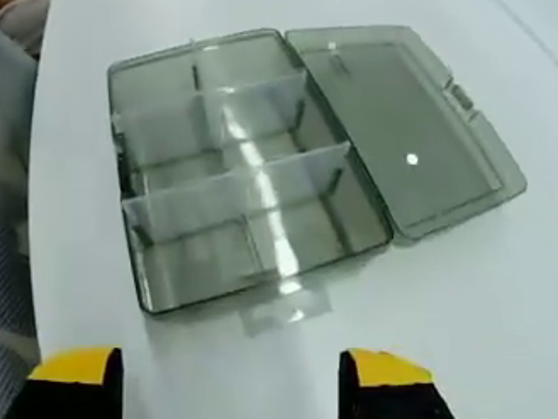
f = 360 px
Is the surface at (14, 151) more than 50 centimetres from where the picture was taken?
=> No.
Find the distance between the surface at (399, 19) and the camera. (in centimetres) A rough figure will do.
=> 31 centimetres.
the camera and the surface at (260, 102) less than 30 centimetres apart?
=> Yes.
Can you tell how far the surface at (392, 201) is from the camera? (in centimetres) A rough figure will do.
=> 18 centimetres.
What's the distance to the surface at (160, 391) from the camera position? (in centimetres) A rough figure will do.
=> 16 centimetres.
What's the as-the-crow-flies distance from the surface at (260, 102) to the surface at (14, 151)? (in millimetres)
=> 202 millimetres.
